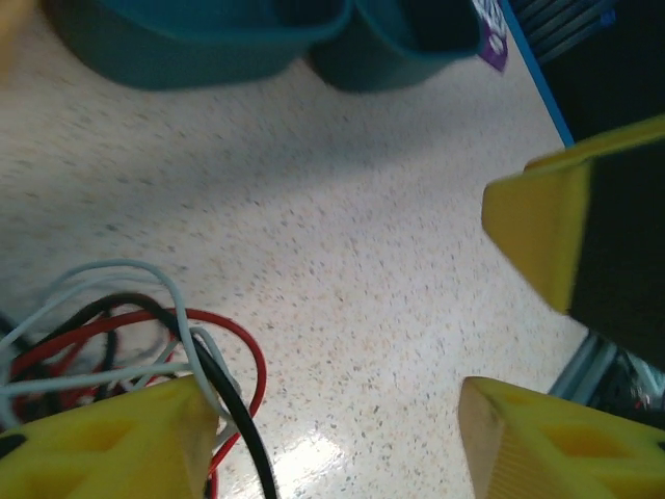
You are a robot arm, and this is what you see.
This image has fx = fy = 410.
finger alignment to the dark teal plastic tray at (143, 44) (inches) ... 3.4 to the left and 2.9 up
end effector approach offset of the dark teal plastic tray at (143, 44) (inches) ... 5.0
